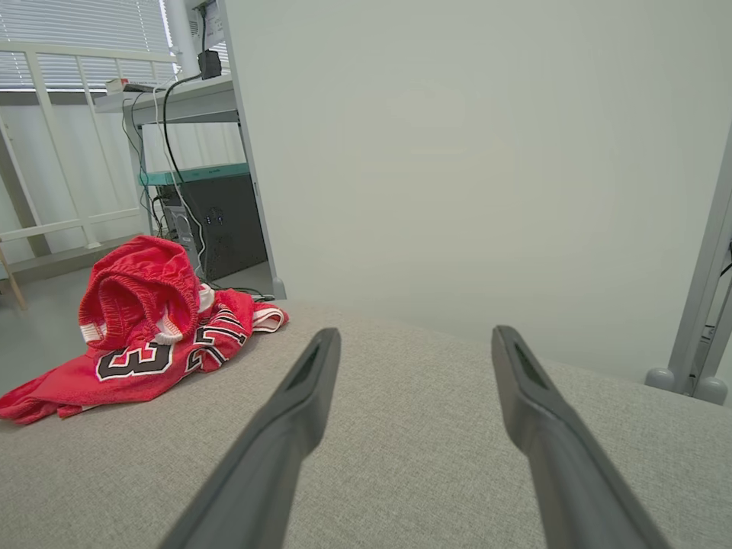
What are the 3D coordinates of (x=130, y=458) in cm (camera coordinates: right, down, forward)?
(-18.9, 14.9, 31.0)

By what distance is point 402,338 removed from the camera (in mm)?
473

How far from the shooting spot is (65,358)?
1308 millimetres

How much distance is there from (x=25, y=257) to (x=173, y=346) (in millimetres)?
2500

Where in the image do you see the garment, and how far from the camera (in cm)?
(136, 335), 41.3 cm

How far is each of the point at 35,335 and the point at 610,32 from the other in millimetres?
1961

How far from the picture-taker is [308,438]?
0.079m

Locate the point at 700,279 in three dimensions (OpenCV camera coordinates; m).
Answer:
(0.479, 0.005, 0.483)

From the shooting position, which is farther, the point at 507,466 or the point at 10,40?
the point at 10,40

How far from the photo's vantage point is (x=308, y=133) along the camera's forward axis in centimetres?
88.2

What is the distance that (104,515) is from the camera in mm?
262

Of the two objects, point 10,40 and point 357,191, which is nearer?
point 357,191

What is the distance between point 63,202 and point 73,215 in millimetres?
84

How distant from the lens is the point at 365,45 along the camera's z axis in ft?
2.379

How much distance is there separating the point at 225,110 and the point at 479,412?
3.570ft

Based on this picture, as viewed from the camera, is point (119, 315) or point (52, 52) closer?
point (119, 315)

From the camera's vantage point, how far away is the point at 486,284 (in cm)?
70.6

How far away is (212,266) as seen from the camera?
1.936 m
